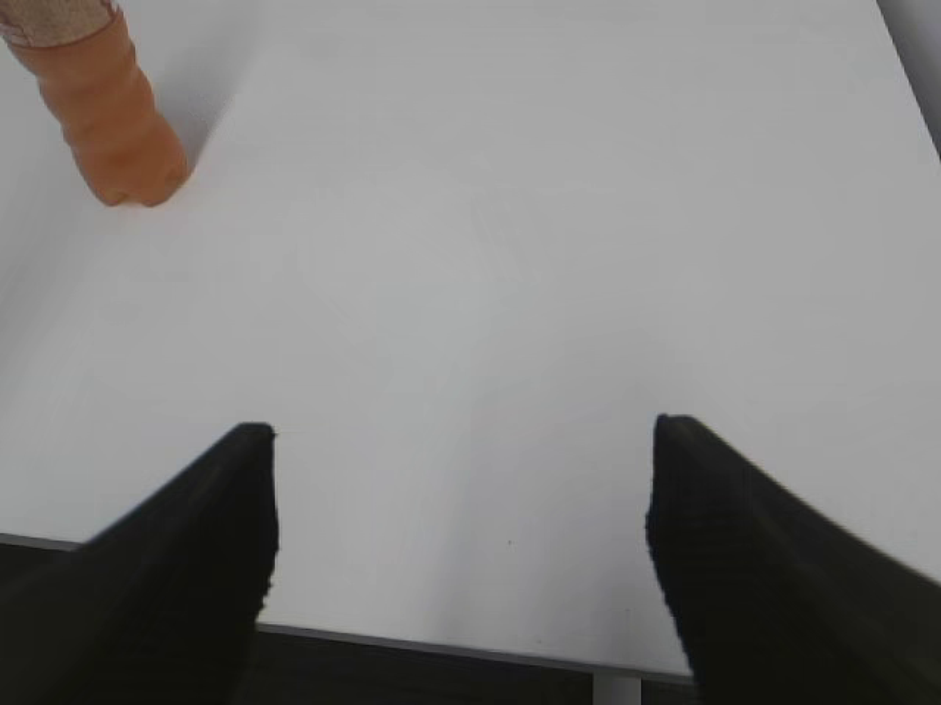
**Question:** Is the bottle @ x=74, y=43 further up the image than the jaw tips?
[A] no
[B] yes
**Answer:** [B]

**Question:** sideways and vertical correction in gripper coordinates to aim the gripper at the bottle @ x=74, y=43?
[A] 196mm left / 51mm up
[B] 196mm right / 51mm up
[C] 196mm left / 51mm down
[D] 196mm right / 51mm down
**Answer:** [A]

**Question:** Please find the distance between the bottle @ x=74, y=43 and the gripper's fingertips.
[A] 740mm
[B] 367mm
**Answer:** [B]

